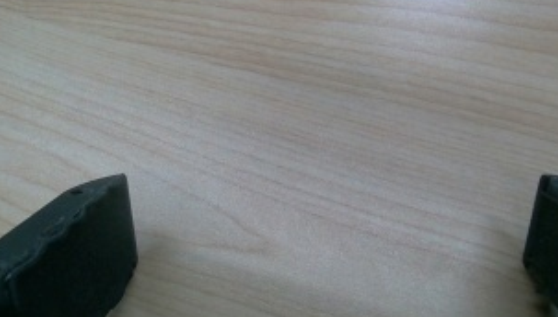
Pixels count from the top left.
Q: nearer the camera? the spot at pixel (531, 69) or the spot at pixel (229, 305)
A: The spot at pixel (229, 305).
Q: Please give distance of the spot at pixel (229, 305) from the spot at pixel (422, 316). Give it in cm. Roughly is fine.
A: Approx. 4 centimeters.
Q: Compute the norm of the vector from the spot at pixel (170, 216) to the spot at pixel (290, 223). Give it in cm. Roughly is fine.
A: Approx. 3 centimeters.
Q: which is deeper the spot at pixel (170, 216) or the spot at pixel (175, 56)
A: The spot at pixel (175, 56).
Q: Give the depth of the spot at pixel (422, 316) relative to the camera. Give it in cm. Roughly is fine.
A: Approx. 9 centimeters.
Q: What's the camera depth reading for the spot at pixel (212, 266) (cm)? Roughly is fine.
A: Approx. 10 centimeters.
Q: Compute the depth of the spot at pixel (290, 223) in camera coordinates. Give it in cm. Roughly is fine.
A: Approx. 10 centimeters.
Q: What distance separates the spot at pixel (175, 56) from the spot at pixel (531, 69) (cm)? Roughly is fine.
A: Approx. 11 centimeters.
